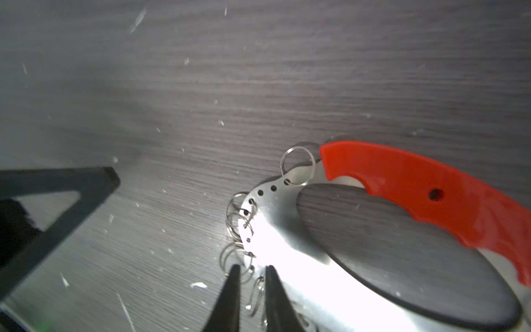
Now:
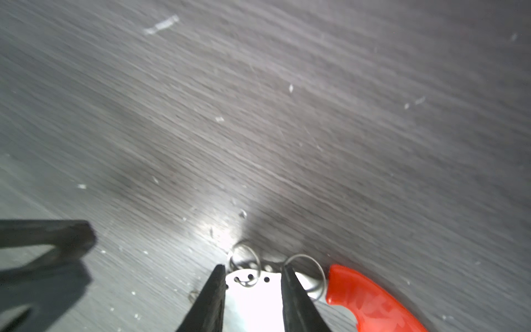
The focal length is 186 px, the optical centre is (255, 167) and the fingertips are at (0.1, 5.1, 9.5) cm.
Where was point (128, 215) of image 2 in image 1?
[148, 167]
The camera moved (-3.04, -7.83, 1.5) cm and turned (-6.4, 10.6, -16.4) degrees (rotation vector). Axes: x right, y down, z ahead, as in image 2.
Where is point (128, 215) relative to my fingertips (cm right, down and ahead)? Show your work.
Same point in image 1: (148, 167)
Lens distortion: small
Corrected for the turn = (148, 167) rotated by (6.4, -10.6, 16.4) degrees = (103, 104)
Shift in y = 104 - 215 = -111 px
Pixels from centre = 104 - 167 = -63 px
Depth = (focal length * move down - pixels from centre * move ahead) / shift = (186 * (-7.83) - (-63) * 1.5) / (-111) = (-1456.38 - (-94.5)) / (-111) = -1361.88 / (-111) = 12.3 cm
Right of the camera: about -8.4 cm
Down from the camera: about 3.0 cm
Offset = (right, down, depth) - fingertips = (-8.4, 3.0, 12.3) - (0.1, 5.1, 9.5) = (-8.5, -2.1, 2.8) cm
Between the fingers? no
